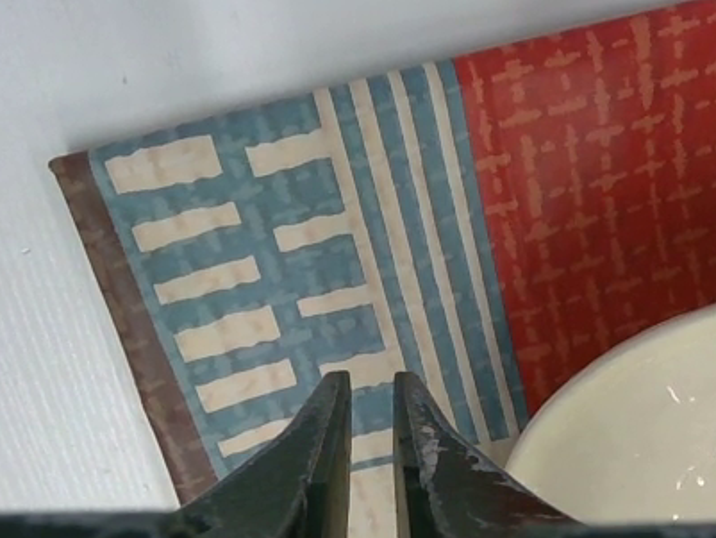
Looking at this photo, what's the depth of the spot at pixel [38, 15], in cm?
20.4 cm
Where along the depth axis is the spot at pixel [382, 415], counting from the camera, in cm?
23.5 cm
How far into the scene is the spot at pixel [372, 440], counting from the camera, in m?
0.237 m
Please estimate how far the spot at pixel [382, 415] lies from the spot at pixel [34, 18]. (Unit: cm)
16.1 cm
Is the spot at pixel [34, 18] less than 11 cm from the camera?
No
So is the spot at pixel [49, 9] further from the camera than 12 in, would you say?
No
